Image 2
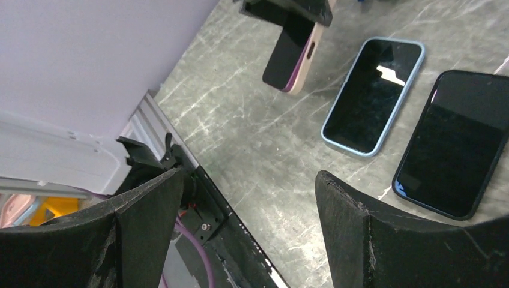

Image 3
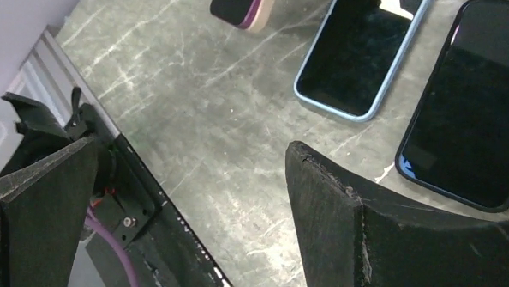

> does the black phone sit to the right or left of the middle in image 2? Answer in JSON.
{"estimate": "right"}
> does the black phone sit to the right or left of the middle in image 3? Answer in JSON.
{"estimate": "right"}
